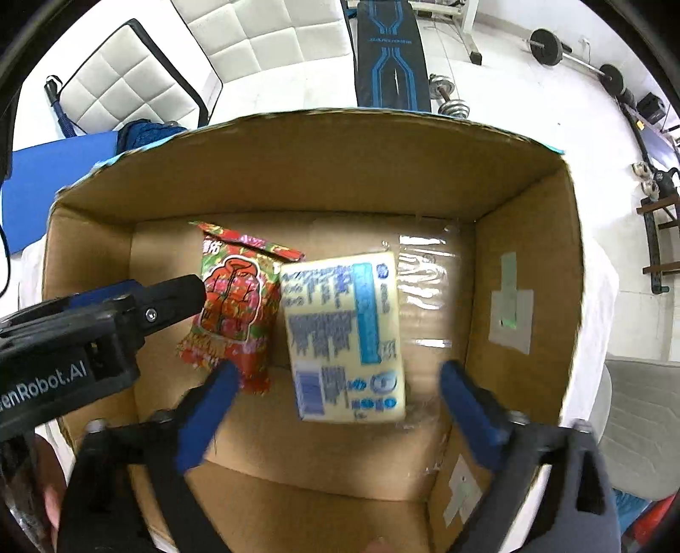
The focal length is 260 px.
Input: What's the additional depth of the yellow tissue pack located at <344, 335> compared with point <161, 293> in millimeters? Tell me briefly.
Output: Around 37 millimeters, I think.
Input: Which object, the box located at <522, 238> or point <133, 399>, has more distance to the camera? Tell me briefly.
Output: Farther: point <133, 399>
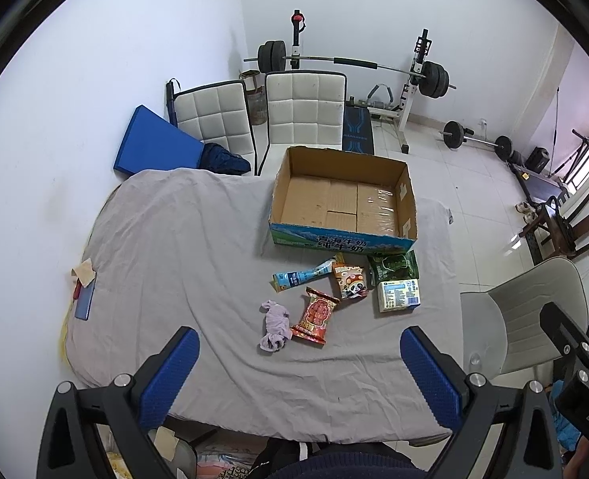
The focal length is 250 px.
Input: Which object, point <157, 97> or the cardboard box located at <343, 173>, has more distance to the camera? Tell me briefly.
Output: Farther: point <157, 97>
